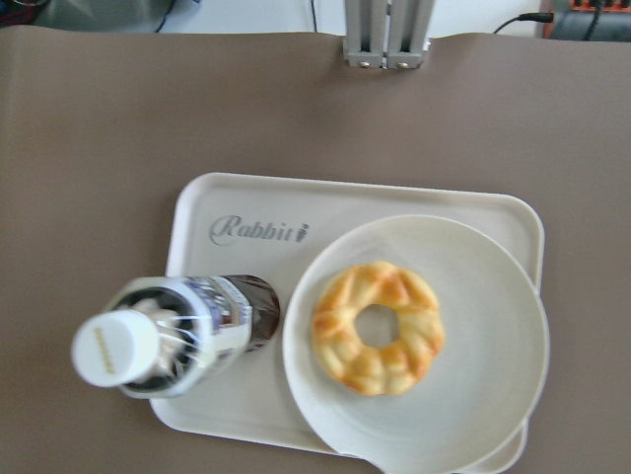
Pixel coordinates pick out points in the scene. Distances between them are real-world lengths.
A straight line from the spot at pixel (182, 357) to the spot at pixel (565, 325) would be 12 in long.
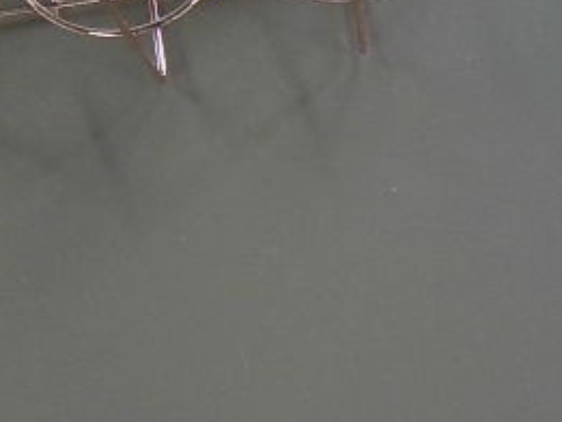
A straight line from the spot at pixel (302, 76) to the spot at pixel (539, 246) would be 5 in long.
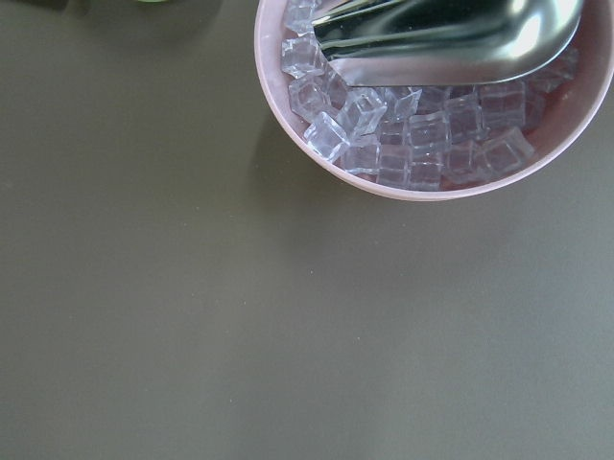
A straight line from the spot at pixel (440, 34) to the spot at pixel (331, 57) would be 3 in long.
